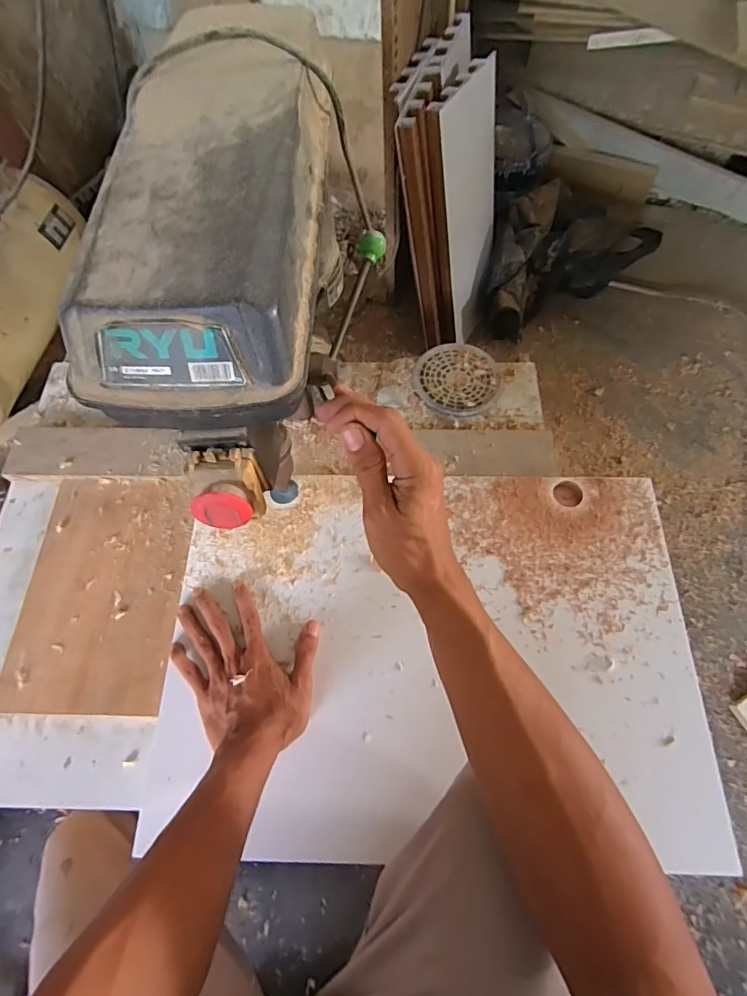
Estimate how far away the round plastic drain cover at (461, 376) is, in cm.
69.1
